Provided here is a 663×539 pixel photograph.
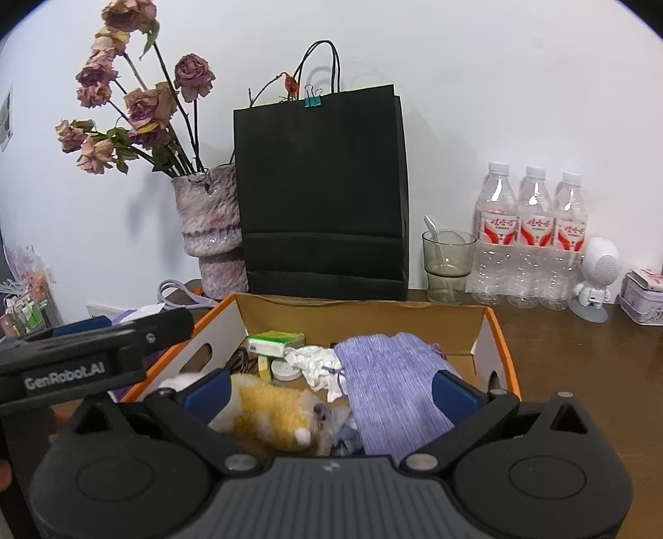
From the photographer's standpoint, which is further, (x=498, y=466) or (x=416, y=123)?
(x=416, y=123)

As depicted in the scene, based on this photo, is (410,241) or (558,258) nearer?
(558,258)

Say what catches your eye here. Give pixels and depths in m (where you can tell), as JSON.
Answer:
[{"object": "folded lilac cloth", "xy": [394, 381], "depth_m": 0.237}, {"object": "green-and-white packet", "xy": [275, 341], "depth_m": 0.353}, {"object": "black paper bag", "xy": [321, 191], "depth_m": 0.412}, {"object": "open cardboard box", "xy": [495, 331], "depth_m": 0.284}, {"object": "drinking glass", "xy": [448, 265]}, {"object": "brown wooden table", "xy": [580, 365], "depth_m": 0.306}]

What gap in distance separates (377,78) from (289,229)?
288 mm

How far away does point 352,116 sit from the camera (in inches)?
13.78

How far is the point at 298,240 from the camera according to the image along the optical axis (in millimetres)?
454

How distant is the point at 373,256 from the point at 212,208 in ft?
0.913

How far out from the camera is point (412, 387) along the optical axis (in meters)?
0.226

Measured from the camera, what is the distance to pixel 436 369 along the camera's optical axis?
238mm

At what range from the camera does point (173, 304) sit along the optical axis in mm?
543

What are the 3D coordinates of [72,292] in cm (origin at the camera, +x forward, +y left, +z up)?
(103.3, 118.9, 3.3)

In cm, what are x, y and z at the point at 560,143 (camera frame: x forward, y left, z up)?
(34.7, -36.6, 25.1)

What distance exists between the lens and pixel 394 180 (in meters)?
0.361

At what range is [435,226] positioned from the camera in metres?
0.491

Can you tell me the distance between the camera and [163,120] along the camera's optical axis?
342 millimetres

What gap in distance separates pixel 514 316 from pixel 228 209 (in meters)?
0.506

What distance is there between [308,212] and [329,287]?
11.7 cm

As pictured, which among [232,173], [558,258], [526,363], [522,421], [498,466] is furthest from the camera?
[232,173]
